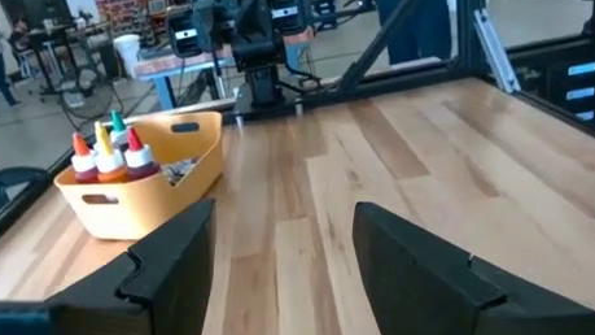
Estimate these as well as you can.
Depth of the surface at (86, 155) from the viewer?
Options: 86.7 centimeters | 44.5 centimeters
44.5 centimeters
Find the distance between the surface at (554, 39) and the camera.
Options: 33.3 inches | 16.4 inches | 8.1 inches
33.3 inches
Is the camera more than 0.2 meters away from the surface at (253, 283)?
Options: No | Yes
Yes
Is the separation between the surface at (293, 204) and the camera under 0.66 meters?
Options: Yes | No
Yes
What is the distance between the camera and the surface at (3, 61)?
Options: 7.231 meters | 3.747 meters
3.747 meters
